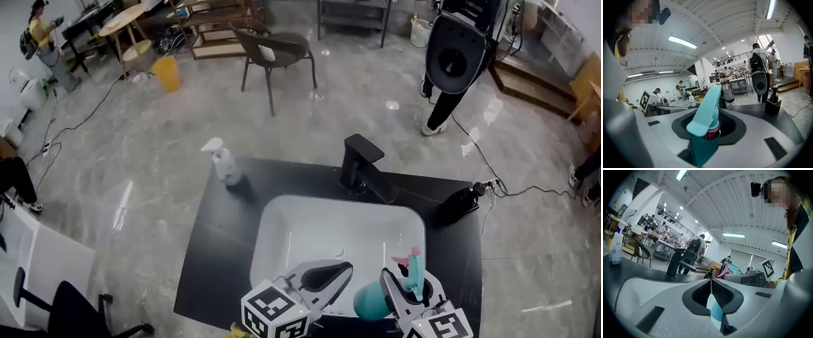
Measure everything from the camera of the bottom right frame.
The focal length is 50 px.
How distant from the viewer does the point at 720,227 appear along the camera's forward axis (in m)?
2.607

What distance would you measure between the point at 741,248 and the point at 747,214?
269.7 cm

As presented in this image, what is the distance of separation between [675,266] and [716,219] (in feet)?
9.218

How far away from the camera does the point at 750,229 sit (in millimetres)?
1633

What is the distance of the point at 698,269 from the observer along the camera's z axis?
3044 millimetres

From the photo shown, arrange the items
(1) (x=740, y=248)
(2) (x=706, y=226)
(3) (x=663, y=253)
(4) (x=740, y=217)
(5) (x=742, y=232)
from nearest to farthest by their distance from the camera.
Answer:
(4) (x=740, y=217) → (3) (x=663, y=253) → (5) (x=742, y=232) → (2) (x=706, y=226) → (1) (x=740, y=248)

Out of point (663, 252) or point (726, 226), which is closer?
point (663, 252)

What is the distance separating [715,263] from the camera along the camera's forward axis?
13.997 ft

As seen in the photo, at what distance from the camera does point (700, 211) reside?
6.876ft

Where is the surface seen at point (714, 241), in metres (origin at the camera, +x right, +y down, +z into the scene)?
(0.545, -1.312, 5.179)

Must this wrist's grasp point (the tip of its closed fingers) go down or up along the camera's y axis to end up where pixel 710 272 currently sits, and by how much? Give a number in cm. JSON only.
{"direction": "down", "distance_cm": 13.4}

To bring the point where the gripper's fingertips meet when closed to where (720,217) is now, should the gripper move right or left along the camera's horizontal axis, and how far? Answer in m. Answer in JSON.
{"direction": "right", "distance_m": 0.511}

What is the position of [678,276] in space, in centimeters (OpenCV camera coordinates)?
(-22.7, 16.6, 32.0)

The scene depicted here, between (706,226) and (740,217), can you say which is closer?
(740,217)

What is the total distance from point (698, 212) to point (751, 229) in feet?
8.995

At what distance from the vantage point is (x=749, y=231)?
1.725m

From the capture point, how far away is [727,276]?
0.438 ft

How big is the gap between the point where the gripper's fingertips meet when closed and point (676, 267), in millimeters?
240

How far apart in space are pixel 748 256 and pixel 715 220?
3.343 meters

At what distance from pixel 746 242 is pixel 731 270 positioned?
11.866 feet

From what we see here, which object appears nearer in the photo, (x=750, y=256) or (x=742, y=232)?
(x=742, y=232)

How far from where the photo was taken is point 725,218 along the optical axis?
197.2 centimetres

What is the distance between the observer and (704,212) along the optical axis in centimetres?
206.4

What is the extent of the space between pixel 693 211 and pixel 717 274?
4.398 m

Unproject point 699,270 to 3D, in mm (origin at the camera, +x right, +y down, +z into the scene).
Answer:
(-621, 1037, 2977)

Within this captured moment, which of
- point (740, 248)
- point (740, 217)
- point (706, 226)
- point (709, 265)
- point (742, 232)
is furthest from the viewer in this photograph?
point (709, 265)

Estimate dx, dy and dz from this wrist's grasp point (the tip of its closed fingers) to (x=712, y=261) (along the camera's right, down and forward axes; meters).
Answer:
(0.310, 0.623, 4.375)
